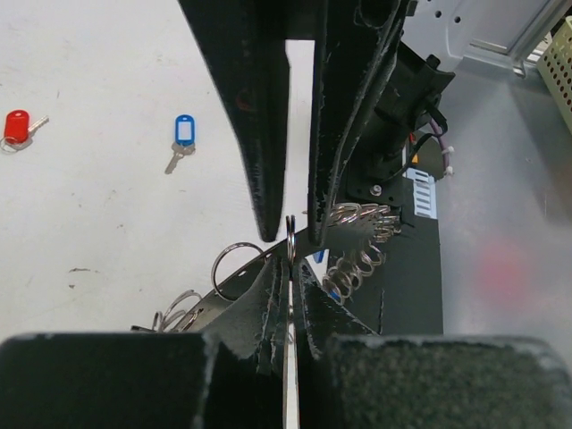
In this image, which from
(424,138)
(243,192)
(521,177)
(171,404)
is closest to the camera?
(171,404)

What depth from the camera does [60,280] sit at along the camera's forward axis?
0.351 meters

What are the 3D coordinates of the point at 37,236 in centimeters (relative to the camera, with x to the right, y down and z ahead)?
(-23.5, 2.1, 36.8)

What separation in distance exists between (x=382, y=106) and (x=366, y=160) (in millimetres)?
84

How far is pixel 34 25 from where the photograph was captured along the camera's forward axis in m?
0.508

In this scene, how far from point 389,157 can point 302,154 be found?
0.109 meters

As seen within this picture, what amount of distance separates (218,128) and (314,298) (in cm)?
40.5

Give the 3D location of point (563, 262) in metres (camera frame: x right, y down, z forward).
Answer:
(0.343, 0.059, 0.466)

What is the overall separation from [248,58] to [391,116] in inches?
13.41

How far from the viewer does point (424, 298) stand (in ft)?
1.329

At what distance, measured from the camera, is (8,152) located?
408 millimetres

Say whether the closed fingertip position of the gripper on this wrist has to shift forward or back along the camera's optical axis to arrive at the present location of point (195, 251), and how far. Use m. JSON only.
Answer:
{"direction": "forward", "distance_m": 0.238}

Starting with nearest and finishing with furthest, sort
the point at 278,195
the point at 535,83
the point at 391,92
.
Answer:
the point at 278,195 < the point at 391,92 < the point at 535,83

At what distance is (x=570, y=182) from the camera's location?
54.0 centimetres

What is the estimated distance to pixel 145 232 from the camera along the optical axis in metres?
0.388

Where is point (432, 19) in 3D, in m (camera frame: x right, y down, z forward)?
(0.136, -0.182, 0.358)

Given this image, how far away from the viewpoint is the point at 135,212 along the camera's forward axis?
398 mm

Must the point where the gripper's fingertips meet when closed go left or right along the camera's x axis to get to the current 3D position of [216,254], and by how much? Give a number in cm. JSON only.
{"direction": "left", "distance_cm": 7.1}

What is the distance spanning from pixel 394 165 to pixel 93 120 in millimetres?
361

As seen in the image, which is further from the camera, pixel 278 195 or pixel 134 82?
pixel 134 82

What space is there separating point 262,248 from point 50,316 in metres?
0.197

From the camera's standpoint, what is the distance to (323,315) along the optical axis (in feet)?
0.287

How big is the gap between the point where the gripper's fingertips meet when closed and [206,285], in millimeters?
240

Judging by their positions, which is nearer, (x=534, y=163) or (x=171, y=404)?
(x=171, y=404)

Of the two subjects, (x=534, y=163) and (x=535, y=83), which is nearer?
(x=534, y=163)

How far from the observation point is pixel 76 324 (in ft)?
1.095

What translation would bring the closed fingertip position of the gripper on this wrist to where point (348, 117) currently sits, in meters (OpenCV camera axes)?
(0.015, -0.046, -0.043)
